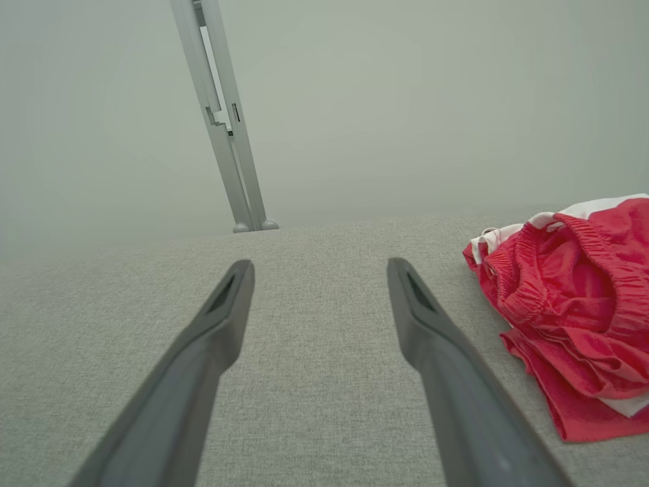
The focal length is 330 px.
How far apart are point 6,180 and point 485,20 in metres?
1.075

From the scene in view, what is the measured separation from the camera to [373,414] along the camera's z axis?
21.3 cm

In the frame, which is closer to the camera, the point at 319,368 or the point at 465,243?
the point at 319,368

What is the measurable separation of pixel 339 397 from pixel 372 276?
0.442 feet

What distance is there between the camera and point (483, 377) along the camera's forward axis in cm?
6.8

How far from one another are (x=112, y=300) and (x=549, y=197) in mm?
837

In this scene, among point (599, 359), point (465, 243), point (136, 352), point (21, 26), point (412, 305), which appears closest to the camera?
point (412, 305)

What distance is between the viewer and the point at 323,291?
1.052 feet

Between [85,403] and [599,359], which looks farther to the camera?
[85,403]

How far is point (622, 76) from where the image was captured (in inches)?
24.51

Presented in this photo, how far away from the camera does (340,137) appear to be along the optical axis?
2.221 ft

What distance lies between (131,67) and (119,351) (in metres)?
0.581

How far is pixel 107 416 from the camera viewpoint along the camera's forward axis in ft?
0.739

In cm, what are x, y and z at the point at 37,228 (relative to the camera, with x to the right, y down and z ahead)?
(-73.6, -3.9, 79.4)

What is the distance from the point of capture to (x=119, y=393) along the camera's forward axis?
0.787ft

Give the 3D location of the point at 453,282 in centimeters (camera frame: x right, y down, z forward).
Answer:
(11.8, 3.6, 31.6)

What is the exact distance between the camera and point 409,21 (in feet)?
1.898

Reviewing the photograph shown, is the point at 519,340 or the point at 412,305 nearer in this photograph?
the point at 412,305

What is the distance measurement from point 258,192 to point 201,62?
10.93 inches

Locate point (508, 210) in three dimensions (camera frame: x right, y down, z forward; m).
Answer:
(0.243, -0.045, 0.453)

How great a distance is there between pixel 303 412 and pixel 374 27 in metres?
0.621

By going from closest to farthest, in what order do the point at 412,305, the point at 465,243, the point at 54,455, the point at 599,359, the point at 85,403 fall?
the point at 412,305
the point at 599,359
the point at 54,455
the point at 85,403
the point at 465,243

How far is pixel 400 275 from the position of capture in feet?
0.323
